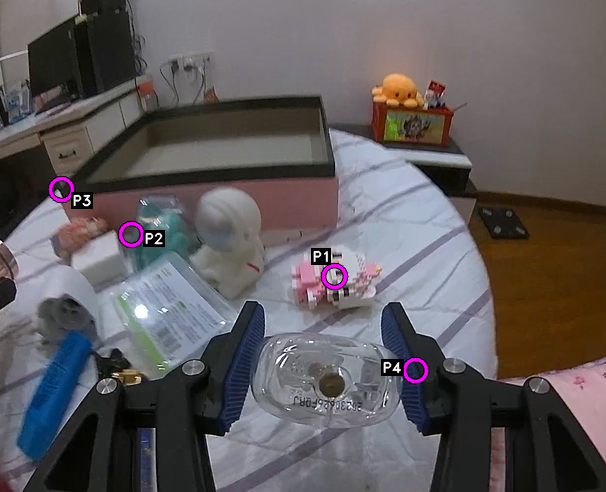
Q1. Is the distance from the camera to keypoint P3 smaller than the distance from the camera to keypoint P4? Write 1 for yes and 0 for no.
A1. 0

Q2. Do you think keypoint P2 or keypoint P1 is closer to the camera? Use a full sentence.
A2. In this photo, of keypoint P2 and keypoint P1, the one closer to the camera is keypoint P1.

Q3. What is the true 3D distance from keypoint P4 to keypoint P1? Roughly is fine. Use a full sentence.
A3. The segment joining keypoint P4 and keypoint P1 has a length of 11 centimeters.

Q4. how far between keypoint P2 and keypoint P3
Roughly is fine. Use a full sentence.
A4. The real-world distance between keypoint P2 and keypoint P3 is approximately 10 centimeters.

